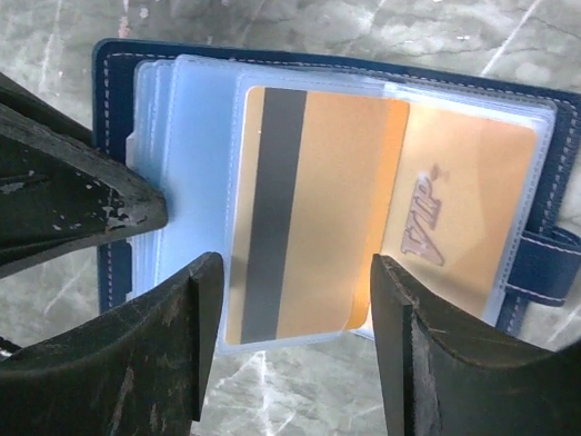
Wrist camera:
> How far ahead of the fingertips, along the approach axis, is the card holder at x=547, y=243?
0.6 cm.
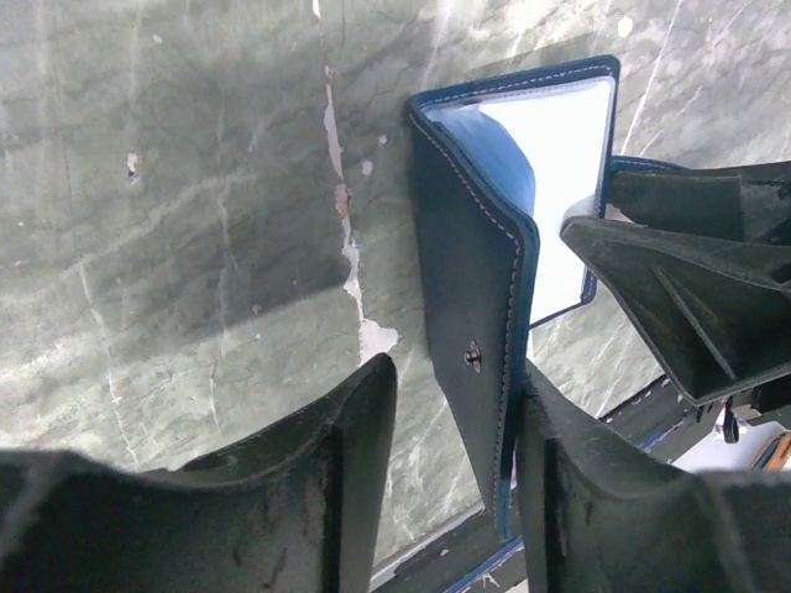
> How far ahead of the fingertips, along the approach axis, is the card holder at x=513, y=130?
7.3 cm.
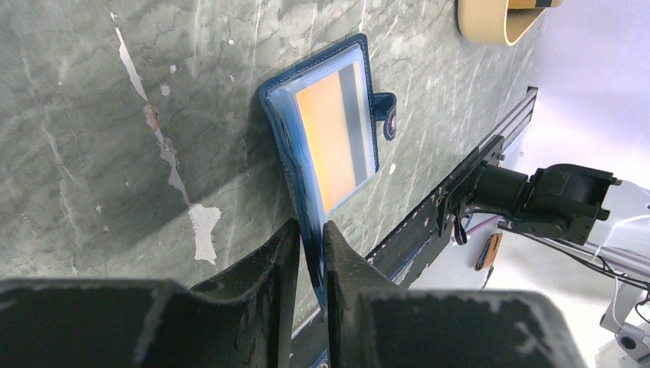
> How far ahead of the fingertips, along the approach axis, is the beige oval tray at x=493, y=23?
19.3 cm.
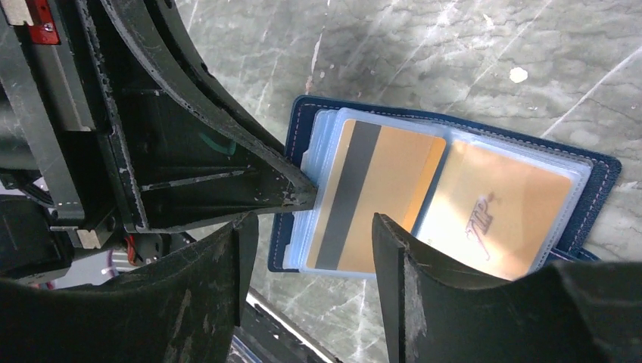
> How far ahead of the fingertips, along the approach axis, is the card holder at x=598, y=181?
0.8 cm.
